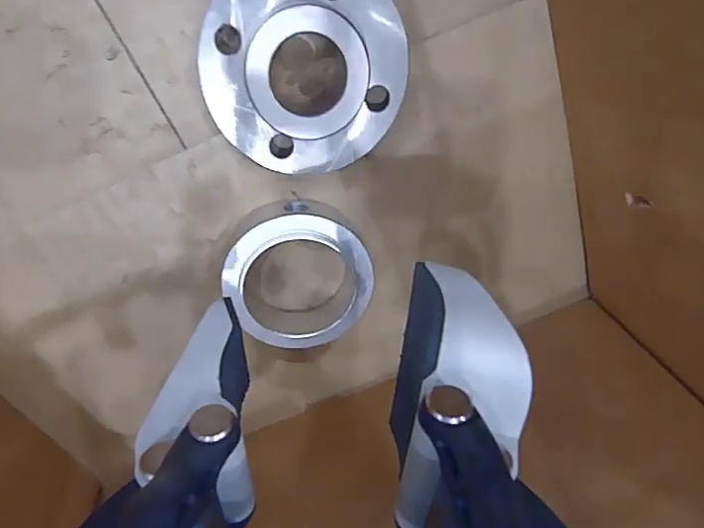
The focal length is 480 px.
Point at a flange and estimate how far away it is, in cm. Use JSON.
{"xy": [302, 38], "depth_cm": 12.5}
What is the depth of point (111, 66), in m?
0.12
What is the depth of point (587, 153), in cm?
14.6
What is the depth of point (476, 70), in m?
0.14
